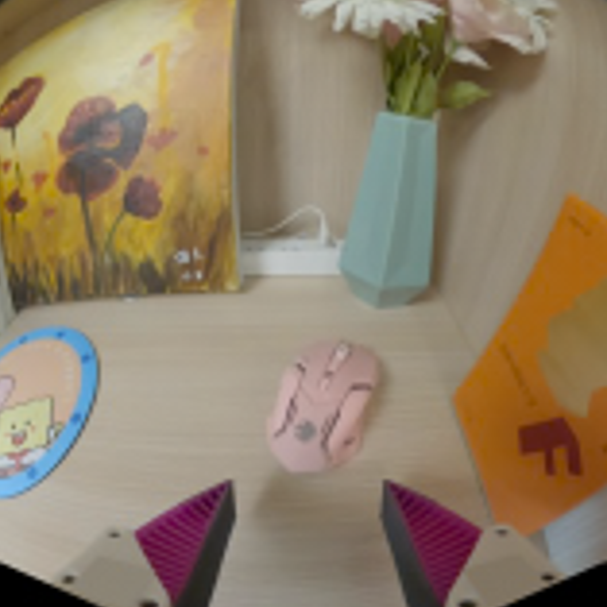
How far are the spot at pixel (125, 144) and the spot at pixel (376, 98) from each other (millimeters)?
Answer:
285 mm
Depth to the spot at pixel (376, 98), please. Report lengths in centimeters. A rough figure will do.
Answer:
35 cm
